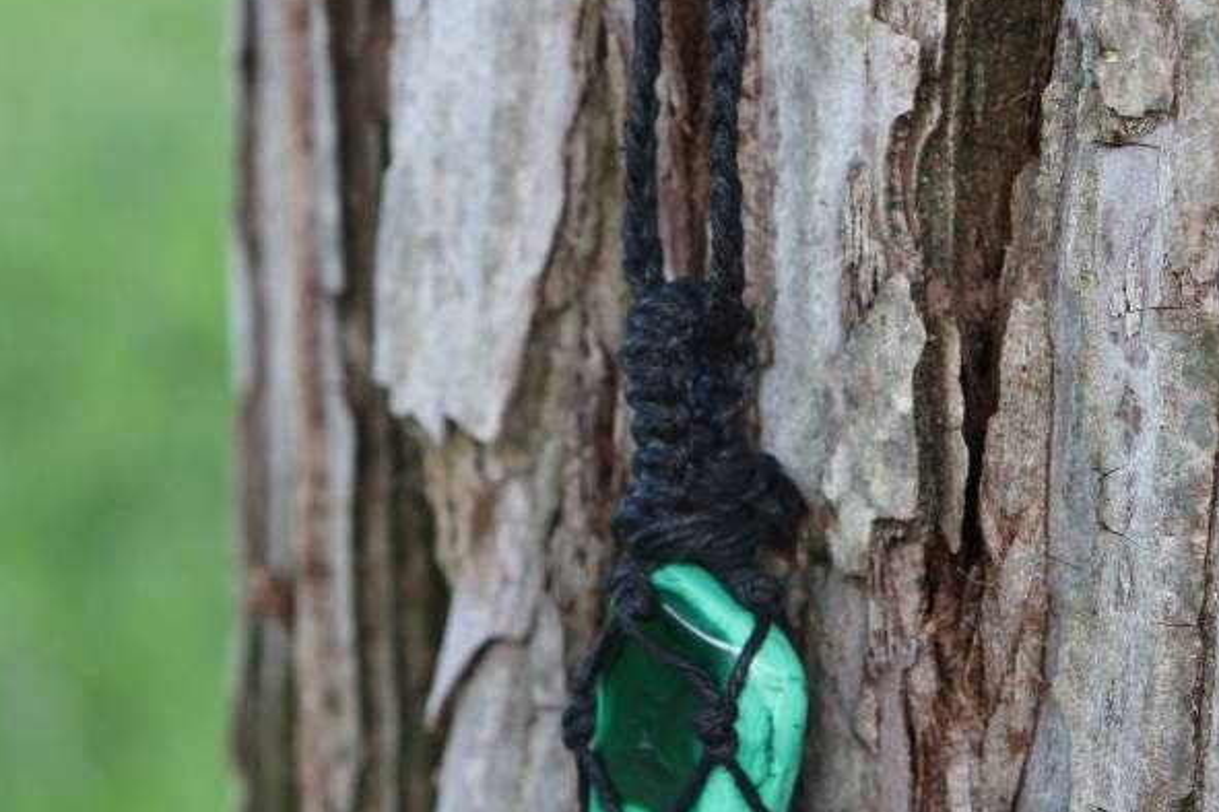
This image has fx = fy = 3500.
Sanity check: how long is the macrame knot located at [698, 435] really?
23 millimetres

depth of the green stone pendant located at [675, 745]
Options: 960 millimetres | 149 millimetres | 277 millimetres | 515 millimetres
277 millimetres

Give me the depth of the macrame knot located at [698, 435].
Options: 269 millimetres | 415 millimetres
269 millimetres

